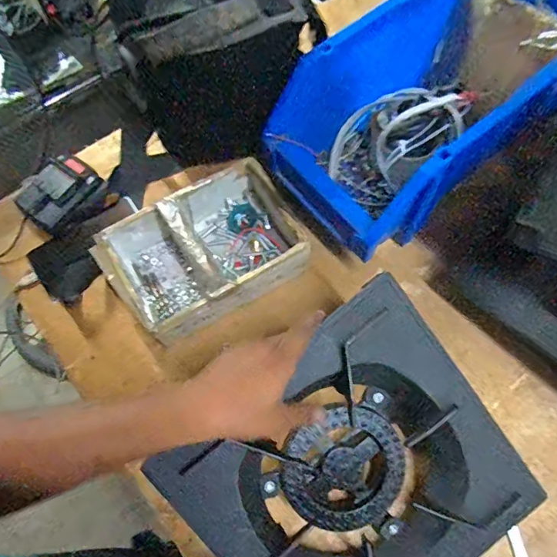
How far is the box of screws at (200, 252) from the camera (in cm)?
57.2
